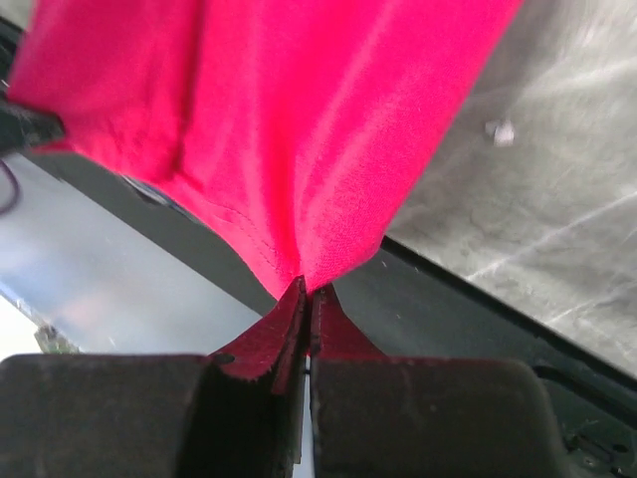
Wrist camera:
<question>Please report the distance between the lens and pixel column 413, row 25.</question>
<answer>14.2cm</answer>
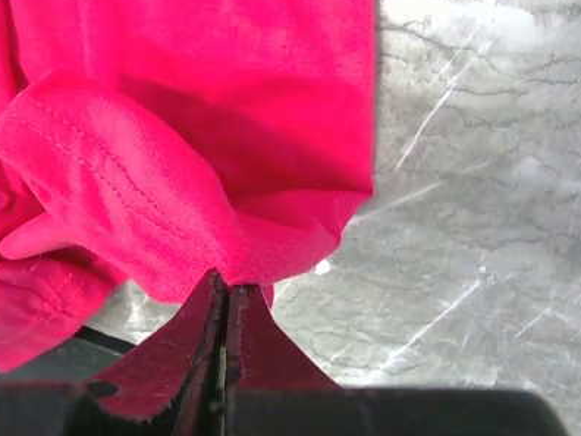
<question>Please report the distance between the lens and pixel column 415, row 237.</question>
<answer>20.8cm</answer>
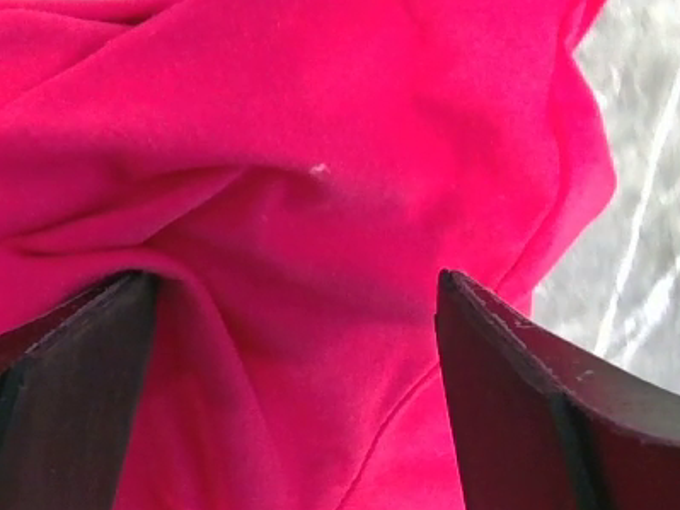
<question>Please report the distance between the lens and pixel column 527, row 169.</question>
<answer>16.7cm</answer>
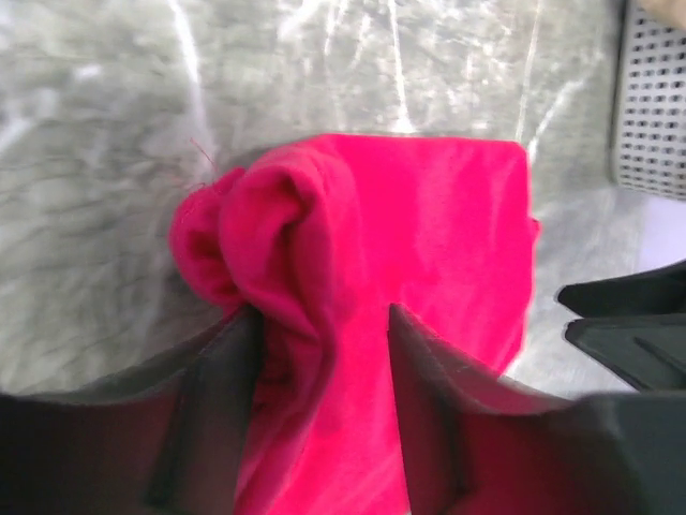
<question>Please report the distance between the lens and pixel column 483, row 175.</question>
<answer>23.6cm</answer>
